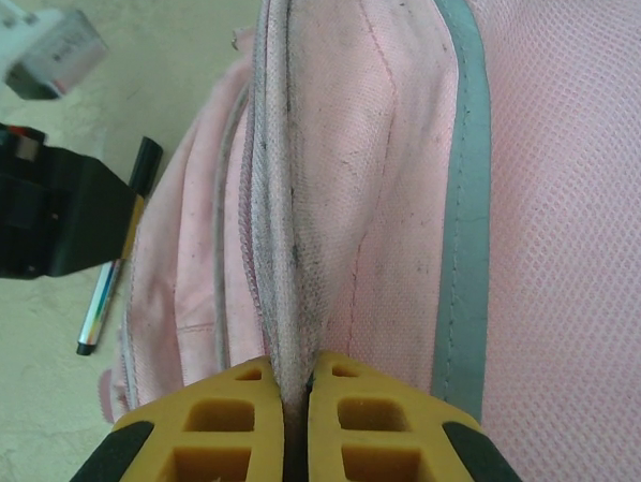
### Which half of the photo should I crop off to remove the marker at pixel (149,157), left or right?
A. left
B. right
A

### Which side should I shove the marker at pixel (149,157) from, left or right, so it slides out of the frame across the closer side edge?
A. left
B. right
B

